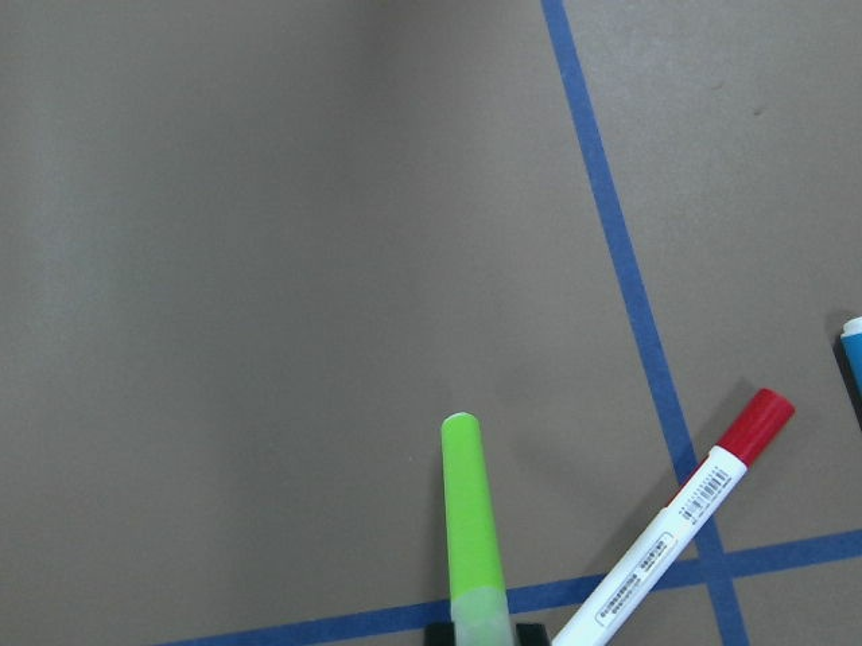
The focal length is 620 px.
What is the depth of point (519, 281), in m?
0.29
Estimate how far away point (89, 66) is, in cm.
34.7
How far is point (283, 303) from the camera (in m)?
0.30
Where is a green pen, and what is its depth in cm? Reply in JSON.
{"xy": [477, 586], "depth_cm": 16.8}
